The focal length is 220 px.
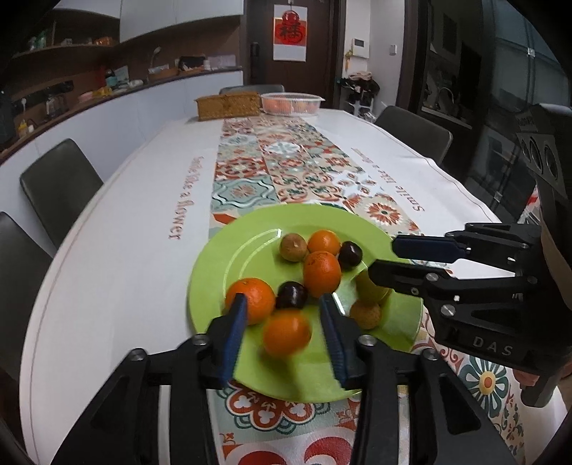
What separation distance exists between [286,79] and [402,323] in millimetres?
2298

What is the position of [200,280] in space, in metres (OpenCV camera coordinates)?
(-0.074, 0.034, 0.184)

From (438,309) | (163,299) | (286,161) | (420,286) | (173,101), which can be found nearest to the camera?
(438,309)

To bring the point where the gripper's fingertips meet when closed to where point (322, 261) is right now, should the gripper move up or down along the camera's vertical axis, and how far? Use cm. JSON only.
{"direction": "up", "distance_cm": 2.0}

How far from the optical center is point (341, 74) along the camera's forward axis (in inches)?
63.48

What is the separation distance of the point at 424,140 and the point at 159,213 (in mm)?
729

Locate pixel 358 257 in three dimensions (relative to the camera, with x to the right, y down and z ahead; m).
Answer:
(0.073, 0.014, 0.206)

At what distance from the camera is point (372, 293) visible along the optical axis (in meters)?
0.17

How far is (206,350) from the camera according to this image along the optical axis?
0.07 m

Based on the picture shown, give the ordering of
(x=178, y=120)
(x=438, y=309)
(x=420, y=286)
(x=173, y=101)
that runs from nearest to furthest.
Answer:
1. (x=438, y=309)
2. (x=420, y=286)
3. (x=178, y=120)
4. (x=173, y=101)

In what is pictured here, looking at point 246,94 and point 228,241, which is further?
point 246,94

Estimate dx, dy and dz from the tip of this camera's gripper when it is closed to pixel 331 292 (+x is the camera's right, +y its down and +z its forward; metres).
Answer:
(0.039, 0.006, 0.044)

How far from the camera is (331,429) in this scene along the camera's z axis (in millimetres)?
113

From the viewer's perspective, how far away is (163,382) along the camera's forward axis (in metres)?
0.06

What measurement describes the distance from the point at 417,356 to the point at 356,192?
0.30 m

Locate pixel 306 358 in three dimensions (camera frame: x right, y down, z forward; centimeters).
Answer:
(1.7, 8.6, 14.7)

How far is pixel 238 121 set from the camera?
2.236ft

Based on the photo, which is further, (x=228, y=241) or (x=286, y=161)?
(x=286, y=161)

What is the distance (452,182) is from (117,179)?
31.99 inches

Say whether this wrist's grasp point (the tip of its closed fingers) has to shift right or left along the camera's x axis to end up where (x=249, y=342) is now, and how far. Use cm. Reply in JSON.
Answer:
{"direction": "left", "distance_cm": 2.6}

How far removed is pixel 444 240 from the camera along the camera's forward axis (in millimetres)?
118

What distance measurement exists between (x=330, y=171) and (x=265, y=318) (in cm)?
31.0

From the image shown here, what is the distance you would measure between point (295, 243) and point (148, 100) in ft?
6.04

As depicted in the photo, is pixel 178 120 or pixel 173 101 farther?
pixel 173 101

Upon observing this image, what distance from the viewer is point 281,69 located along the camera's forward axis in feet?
5.41

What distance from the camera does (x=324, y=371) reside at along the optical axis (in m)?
0.14

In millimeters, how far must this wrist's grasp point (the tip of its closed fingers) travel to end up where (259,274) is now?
82
